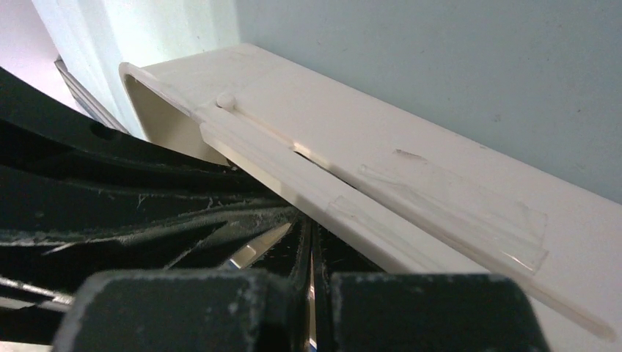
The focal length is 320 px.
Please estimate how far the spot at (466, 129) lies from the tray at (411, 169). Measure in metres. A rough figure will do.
0.03
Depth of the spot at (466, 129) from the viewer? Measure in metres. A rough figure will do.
0.11
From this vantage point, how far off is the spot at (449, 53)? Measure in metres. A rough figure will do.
0.10
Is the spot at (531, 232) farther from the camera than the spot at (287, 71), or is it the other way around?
spot at (287, 71)
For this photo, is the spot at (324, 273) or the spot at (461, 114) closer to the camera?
spot at (324, 273)
